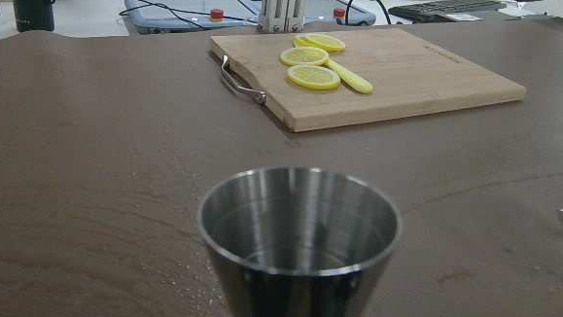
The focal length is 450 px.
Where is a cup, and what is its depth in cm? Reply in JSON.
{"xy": [300, 240], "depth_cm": 18.6}
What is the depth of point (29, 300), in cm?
24.1
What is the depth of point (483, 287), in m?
0.280
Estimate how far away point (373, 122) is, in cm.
46.5
